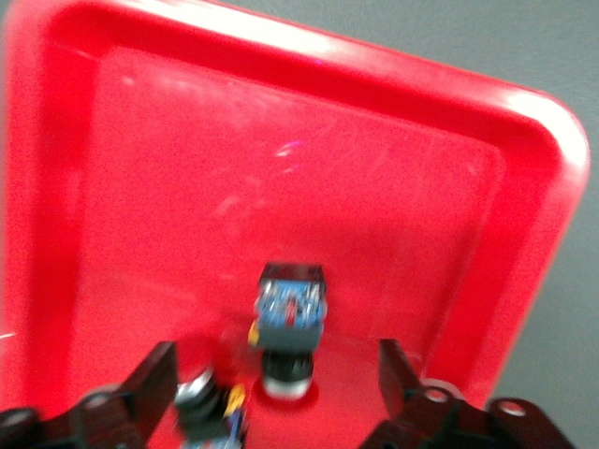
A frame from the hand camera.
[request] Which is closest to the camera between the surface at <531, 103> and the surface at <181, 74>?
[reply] The surface at <531, 103>.
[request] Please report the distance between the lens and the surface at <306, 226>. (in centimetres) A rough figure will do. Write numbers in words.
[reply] Twenty centimetres.
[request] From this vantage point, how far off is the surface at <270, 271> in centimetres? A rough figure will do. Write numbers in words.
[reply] Twenty centimetres.
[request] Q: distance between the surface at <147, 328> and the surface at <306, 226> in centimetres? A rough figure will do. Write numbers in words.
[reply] Twelve centimetres.
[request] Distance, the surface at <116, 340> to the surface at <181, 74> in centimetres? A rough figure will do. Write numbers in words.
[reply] Sixteen centimetres.
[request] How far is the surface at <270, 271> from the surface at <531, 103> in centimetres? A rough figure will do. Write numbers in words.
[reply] Fifteen centimetres.
